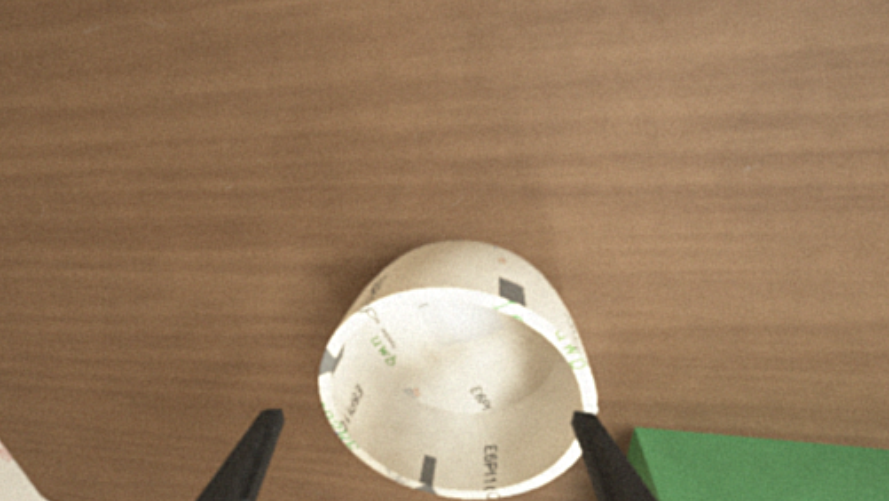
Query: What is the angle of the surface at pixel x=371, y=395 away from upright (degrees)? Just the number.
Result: 5
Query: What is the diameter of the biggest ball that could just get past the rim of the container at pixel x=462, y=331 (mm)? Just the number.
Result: 92
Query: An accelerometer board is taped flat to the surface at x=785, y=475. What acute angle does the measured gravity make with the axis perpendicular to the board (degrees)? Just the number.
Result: 90
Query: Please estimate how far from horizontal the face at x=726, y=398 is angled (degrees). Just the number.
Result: 0
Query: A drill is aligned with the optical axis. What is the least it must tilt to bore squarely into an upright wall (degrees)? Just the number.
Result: 64
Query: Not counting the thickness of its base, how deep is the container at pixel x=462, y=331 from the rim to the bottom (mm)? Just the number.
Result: 41
